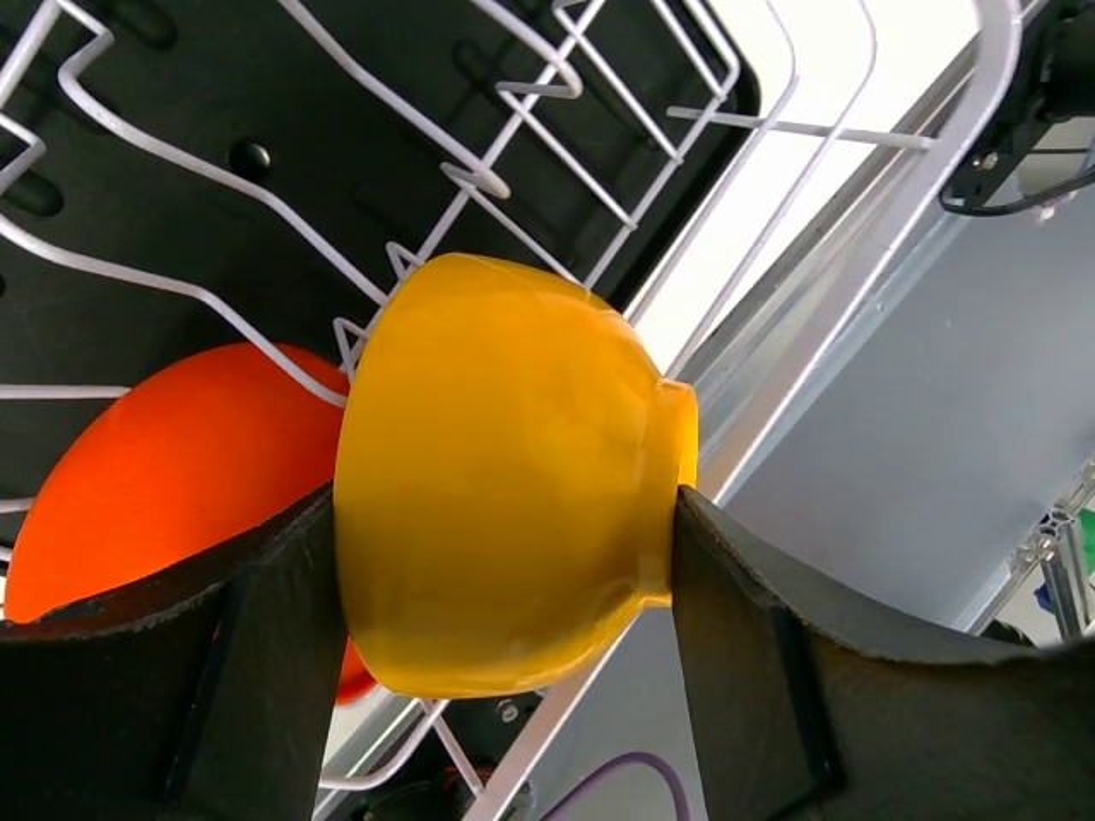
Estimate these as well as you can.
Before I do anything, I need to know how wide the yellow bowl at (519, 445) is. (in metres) 0.065
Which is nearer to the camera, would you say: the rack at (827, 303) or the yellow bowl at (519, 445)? yellow bowl
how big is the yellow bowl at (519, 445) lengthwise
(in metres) 0.091
